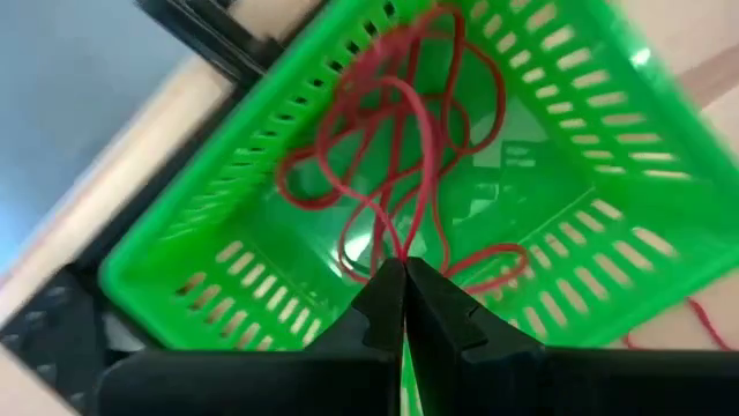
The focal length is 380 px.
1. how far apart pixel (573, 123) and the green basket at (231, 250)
5.4 inches
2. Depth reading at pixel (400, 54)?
5.2 inches
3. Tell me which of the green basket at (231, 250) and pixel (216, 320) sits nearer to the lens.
Pixel (216, 320)
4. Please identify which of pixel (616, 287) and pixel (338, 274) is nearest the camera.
Pixel (616, 287)
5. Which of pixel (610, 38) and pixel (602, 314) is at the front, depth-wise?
Pixel (610, 38)
